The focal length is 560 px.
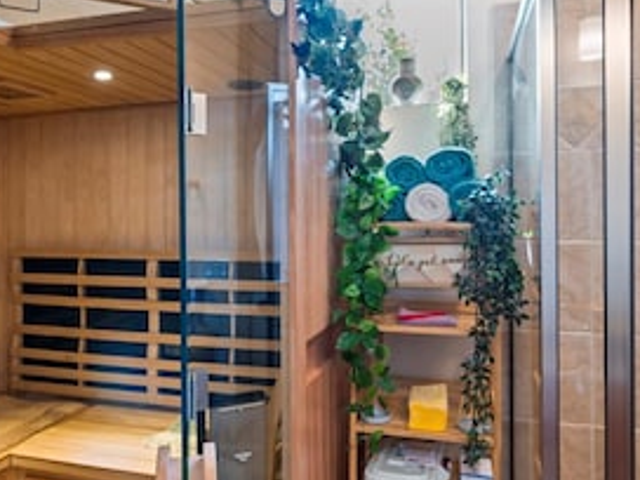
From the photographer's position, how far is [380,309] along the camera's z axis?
1.73 metres

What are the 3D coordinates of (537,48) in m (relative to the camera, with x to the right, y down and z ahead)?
(0.52, -0.47, 1.40)

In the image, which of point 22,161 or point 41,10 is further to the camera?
point 22,161

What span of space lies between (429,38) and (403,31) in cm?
10

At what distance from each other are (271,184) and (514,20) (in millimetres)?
1150

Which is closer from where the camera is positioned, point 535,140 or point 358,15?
point 535,140

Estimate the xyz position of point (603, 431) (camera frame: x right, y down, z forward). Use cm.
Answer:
(63, 43, 136)

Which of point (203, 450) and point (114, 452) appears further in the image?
point (114, 452)

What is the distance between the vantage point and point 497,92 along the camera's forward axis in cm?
198

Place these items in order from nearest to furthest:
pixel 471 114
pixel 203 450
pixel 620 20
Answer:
pixel 203 450
pixel 620 20
pixel 471 114

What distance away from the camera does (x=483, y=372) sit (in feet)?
5.56

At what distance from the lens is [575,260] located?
4.86 ft

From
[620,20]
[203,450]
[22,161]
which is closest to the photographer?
[203,450]

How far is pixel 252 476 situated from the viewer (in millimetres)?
1270

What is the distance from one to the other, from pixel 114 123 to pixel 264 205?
72 centimetres

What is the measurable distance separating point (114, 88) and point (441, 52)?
113 centimetres

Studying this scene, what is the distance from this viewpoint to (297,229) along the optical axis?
1376 mm

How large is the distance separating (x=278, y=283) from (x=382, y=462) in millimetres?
763

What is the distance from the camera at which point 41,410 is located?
1708 mm

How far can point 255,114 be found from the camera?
1.28 metres

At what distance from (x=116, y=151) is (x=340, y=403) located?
1.07 metres

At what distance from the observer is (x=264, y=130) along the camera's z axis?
1.31m

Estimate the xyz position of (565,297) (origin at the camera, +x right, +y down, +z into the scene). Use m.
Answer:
(0.64, 0.14, 1.56)
